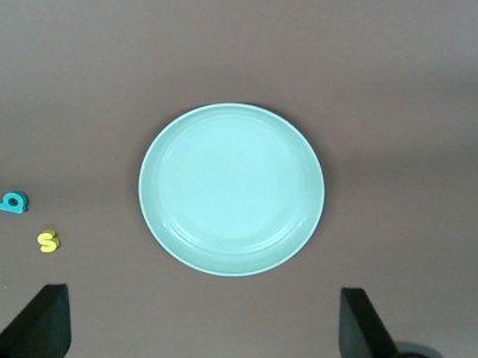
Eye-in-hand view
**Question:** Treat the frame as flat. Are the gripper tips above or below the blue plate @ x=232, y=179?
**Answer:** below

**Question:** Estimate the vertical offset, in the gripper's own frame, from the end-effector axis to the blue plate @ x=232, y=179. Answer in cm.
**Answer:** down 3.5

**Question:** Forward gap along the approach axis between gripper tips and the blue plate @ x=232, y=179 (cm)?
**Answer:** 34.8

